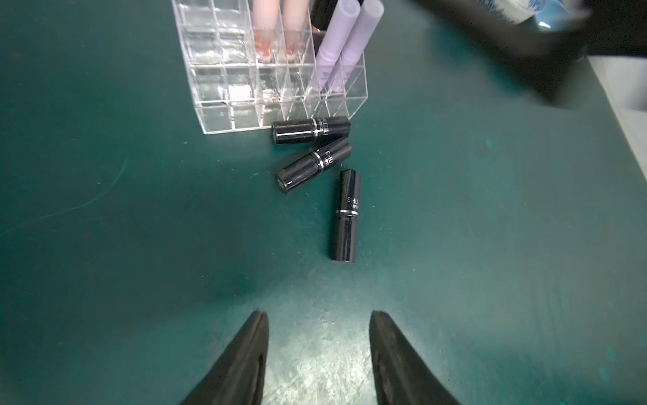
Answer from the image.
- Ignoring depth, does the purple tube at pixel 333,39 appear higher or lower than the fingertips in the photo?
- In the photo, the purple tube at pixel 333,39 appears higher than the fingertips.
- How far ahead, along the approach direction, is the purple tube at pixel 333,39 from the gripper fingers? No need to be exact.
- In the pointing direction, the distance still to close between the jaws and the purple tube at pixel 333,39 is 14 cm.
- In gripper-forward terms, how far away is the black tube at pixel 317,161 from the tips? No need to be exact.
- The remaining forward travel before the fingers are even with the black tube at pixel 317,161 is 13 cm.
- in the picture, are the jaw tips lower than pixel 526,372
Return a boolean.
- False.
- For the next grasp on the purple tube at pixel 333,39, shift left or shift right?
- Horizontally, the purple tube at pixel 333,39 is offset from the gripper to the right.
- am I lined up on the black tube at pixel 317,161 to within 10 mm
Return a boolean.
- False
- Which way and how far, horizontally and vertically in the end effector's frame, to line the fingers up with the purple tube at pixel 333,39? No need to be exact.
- To line the gripper up with the purple tube at pixel 333,39 in its own frame, it should move 1 cm to the right and 11 cm up.
